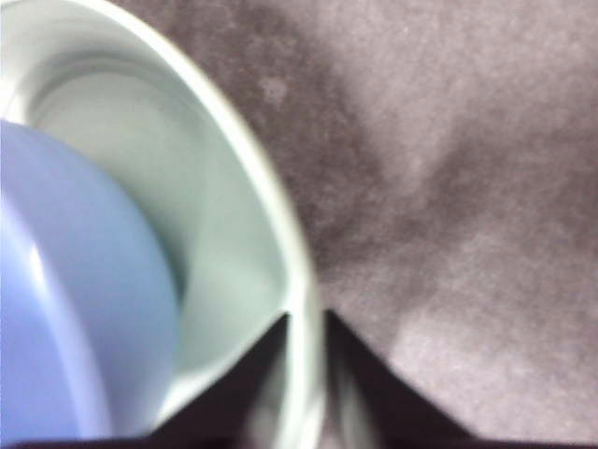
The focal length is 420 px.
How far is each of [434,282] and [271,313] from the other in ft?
0.167

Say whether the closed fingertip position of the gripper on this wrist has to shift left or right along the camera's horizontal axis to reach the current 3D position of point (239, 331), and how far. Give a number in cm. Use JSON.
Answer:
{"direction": "left", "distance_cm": 2.3}

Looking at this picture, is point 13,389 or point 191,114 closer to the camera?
point 13,389

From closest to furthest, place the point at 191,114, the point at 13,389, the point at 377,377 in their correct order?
the point at 377,377, the point at 13,389, the point at 191,114

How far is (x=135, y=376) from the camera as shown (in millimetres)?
102

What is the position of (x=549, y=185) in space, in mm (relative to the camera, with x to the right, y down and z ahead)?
(58, -9, 102)

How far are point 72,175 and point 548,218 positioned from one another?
0.119m

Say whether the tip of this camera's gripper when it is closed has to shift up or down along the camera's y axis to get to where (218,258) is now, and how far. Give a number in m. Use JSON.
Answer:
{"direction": "up", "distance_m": 0.018}

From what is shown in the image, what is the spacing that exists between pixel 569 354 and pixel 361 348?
0.057 metres

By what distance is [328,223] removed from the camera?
0.130 meters

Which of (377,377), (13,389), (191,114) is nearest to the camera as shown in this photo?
(377,377)

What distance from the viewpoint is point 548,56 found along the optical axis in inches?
3.78

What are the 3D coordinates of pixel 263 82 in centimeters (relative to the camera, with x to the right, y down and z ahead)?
(-1.3, -4.3, 12.8)

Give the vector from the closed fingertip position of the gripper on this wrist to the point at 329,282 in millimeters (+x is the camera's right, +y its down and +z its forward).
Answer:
(6, -10, 12)

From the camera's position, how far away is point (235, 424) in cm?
7.0

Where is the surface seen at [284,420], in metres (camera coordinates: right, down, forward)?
(-0.006, 0.054, 0.117)

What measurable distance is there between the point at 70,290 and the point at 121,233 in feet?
0.088

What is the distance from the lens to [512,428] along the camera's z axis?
121 millimetres

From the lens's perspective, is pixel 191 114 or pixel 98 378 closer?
pixel 98 378

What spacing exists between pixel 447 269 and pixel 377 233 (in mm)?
22

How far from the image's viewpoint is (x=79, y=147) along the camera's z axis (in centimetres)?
14.6

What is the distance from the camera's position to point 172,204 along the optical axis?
0.137 meters

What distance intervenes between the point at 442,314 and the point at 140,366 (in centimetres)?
8.2

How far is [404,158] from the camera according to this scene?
11.5 centimetres

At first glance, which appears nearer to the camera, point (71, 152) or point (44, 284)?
point (44, 284)

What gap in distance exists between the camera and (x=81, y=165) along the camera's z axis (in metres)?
0.117

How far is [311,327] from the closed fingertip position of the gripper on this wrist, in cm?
1.1
